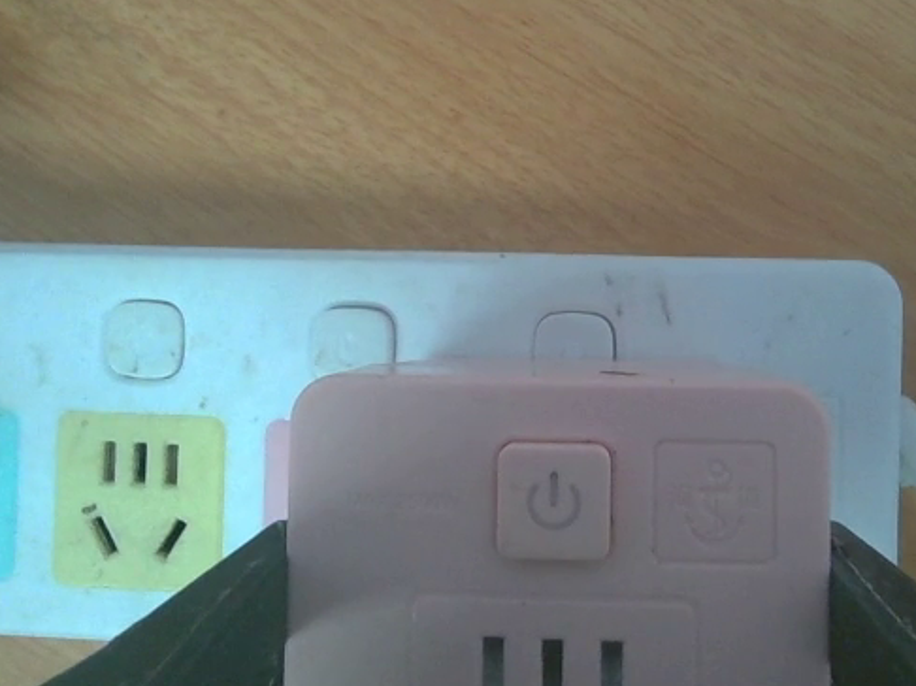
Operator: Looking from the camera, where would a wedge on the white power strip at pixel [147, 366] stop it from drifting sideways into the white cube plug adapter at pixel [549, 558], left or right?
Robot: Right
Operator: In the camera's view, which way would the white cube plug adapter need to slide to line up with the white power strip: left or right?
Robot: Left
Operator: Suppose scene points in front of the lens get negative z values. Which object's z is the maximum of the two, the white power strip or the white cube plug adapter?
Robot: The white cube plug adapter
